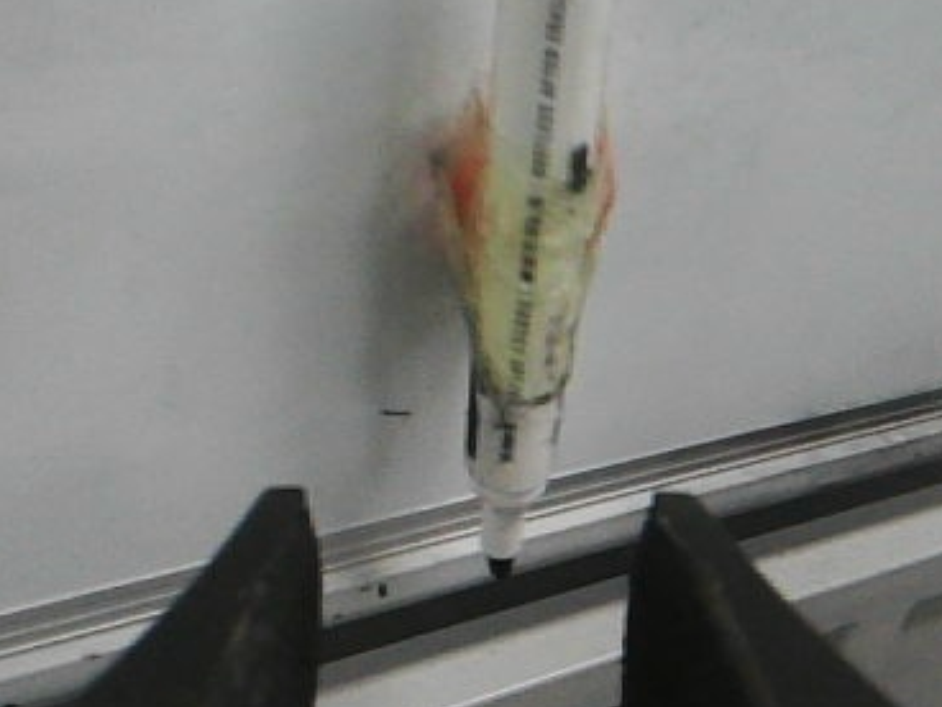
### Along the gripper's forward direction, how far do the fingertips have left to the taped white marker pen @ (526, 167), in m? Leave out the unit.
0.063

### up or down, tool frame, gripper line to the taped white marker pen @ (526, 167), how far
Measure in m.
0.019 up

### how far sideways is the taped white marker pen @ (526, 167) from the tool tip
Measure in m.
0.007 right

